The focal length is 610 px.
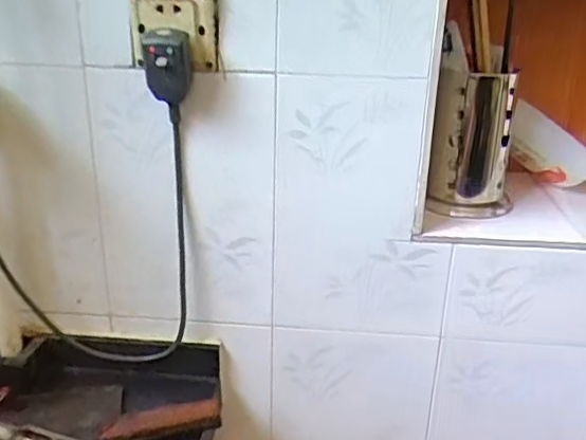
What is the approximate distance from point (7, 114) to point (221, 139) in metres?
0.23

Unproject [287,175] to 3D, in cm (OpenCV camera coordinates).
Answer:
(-0.6, -4.9, 67.1)

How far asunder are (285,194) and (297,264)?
8.6cm

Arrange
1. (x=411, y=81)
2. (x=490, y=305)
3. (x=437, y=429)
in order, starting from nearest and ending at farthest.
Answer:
(x=411, y=81)
(x=490, y=305)
(x=437, y=429)

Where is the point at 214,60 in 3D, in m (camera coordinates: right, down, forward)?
(-0.080, -0.162, 0.620)

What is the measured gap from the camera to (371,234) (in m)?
0.69

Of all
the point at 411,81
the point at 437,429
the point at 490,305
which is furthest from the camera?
the point at 437,429

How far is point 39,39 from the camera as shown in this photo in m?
0.62

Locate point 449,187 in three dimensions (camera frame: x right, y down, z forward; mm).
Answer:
(185, -38, 722)

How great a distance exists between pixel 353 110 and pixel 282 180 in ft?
0.36

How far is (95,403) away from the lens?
2.326 feet

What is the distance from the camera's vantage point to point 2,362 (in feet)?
2.29

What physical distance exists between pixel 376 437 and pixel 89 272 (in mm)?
419

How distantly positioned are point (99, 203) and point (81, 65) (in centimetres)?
15.4

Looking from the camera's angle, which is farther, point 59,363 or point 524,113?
point 524,113

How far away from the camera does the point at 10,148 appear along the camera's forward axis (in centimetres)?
67.2

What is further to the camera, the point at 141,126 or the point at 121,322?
the point at 121,322

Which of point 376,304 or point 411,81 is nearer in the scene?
point 411,81

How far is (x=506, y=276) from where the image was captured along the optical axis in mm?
689

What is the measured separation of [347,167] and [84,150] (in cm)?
28.8

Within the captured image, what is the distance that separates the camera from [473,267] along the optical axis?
68.6 centimetres

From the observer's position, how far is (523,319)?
0.71 metres

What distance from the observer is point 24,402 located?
69.2 cm
